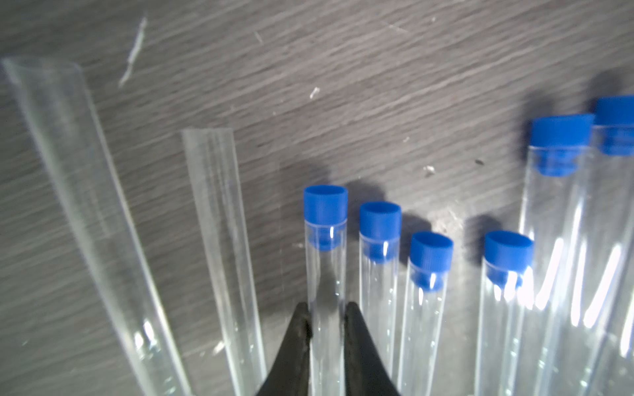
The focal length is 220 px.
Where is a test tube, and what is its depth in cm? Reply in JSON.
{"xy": [432, 246], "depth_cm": 8.6}
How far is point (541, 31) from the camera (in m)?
0.080
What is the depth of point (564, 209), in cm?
9.6
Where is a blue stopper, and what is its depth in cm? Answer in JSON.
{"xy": [562, 132], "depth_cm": 7.7}
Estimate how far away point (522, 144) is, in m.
0.089
